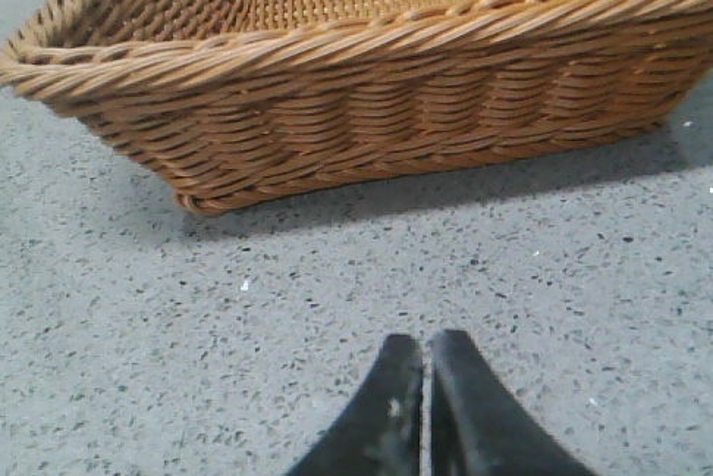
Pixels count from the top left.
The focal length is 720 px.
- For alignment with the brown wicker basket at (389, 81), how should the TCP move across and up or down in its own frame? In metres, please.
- left: 0.007 m, up: 0.035 m
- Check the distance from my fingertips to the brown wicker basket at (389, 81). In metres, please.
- 0.112 m
